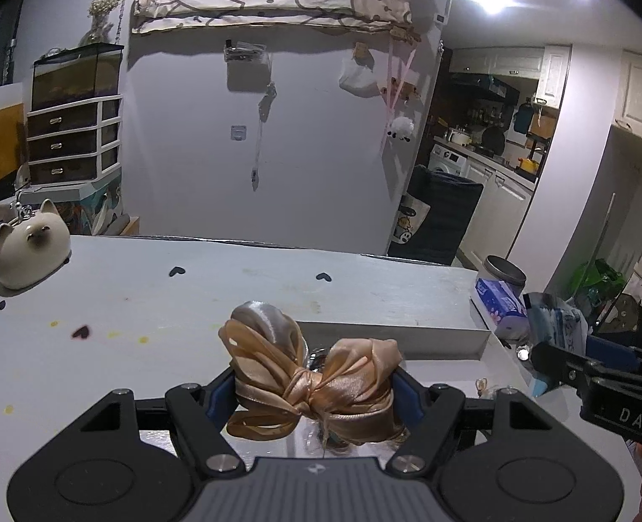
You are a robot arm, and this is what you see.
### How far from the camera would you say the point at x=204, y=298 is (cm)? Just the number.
45.1

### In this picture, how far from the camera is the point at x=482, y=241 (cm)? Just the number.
220.8

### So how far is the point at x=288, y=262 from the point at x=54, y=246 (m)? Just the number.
0.452

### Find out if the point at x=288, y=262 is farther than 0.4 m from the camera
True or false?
True.

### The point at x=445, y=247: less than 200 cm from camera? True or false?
True.

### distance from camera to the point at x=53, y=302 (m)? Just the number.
0.366

